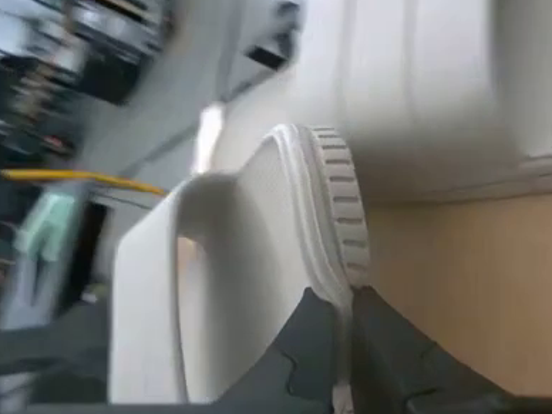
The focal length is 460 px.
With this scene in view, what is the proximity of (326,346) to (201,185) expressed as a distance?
3.45 inches

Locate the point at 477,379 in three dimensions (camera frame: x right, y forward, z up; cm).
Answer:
(2.8, 6.2, -2.4)

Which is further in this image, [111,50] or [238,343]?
[111,50]

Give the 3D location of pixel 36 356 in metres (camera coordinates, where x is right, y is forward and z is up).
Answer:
(-0.243, 0.471, -0.152)

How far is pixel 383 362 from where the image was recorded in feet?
0.226

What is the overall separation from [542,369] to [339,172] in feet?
0.728

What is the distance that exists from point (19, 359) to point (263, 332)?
0.442 m

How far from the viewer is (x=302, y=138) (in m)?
0.121

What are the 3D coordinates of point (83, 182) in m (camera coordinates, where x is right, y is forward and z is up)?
(-0.347, 0.846, 0.043)

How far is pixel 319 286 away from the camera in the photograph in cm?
10.1

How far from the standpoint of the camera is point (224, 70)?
317.2cm

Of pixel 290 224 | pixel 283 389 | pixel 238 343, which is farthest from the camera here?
pixel 238 343

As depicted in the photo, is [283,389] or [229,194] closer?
[283,389]

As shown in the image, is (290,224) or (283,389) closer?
(283,389)

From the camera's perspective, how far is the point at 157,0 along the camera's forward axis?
13.798 feet

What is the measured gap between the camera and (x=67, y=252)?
2.720 feet

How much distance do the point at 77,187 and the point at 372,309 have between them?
846 mm

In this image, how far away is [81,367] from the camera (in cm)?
48.0

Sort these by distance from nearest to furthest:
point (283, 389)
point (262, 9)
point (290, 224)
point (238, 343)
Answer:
point (283, 389)
point (290, 224)
point (238, 343)
point (262, 9)

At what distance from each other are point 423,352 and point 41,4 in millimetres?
4701

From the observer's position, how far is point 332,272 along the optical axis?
102mm

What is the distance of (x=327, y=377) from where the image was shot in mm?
63

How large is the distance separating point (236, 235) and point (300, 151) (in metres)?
0.040
